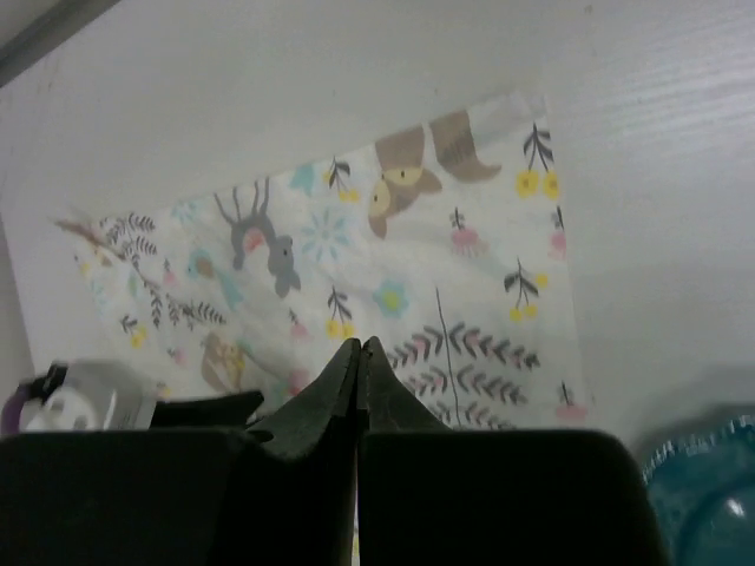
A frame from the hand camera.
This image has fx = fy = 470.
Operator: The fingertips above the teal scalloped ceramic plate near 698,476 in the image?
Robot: yes
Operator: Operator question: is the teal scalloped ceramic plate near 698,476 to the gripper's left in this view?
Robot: no
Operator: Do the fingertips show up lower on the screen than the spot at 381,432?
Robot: no
